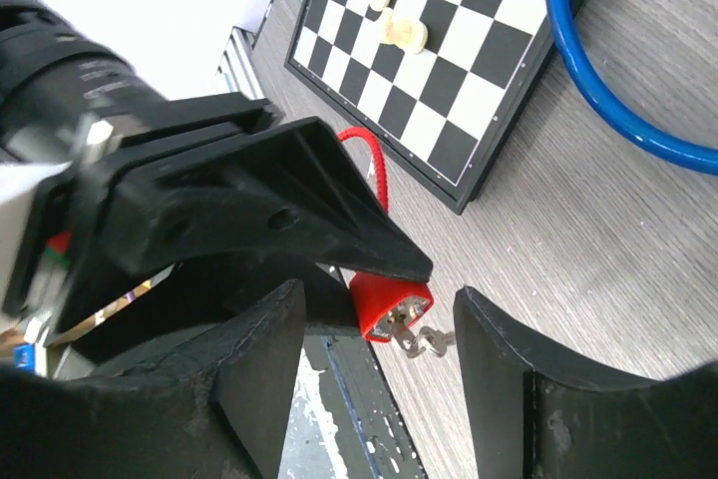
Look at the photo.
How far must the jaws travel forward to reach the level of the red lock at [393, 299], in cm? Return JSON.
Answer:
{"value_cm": 1.1}
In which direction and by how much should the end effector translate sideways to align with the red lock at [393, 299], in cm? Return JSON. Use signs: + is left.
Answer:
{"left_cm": -0.5}
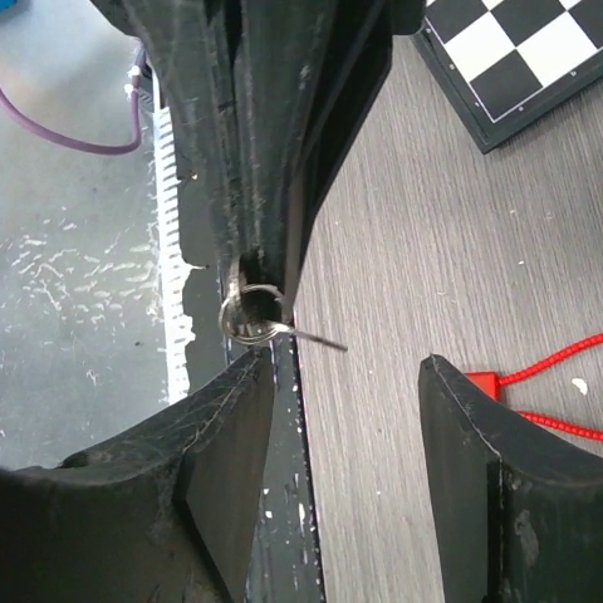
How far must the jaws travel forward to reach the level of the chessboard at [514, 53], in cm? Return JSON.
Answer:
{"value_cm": 26.2}
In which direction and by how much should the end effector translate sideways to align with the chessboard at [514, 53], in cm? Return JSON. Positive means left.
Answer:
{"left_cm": -10.4}
